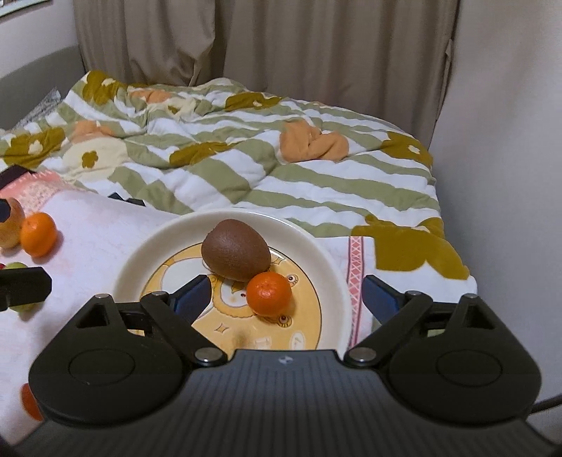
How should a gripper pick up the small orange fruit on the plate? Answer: Close gently around its sides and lift it slowly, so it isn't squashed and doesn't roll away.
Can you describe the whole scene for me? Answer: A round plate holding a brown fruit and a small orange one sits on a pale cloth, with more fruit off to the left. Behind it is a bed with a green-striped, flower-patterned cover, and beige-grey curtains hang in the background. Black gripper parts show along the bottom of the view.
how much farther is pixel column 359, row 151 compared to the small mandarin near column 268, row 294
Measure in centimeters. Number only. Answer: 59.5
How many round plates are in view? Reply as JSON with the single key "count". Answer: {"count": 1}
